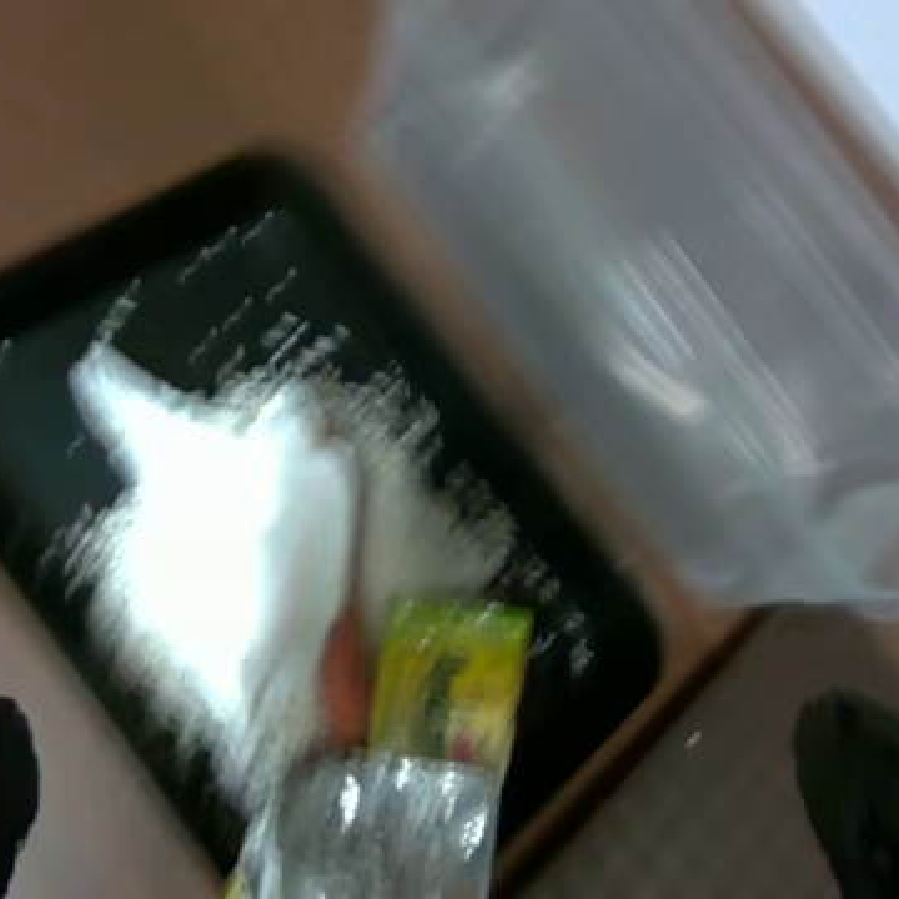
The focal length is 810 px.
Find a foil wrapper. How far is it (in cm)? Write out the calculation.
Pixel: (373, 825)
Edges: (250, 827), (495, 827)
Span in the image = 495 − 250 = 245 px
Real span ≈ 8.3 cm
Distance from the camera = focal length × real span ÷ span in the image = 810 × 8.3 ÷ 245 = 27.4 cm
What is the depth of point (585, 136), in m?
0.418
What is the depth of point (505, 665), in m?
0.308
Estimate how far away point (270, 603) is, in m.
0.314
